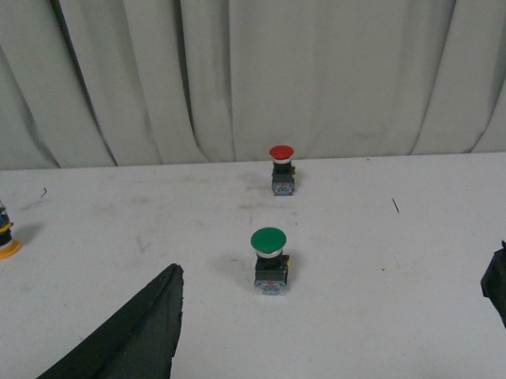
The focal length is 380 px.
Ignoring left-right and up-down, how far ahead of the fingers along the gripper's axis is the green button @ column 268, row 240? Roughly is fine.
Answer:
Approximately 24 cm.
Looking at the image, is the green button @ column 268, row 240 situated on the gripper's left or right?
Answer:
Left.
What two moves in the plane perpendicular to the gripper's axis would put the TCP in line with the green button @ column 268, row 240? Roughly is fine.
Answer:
Left: 3 cm, down: 19 cm.
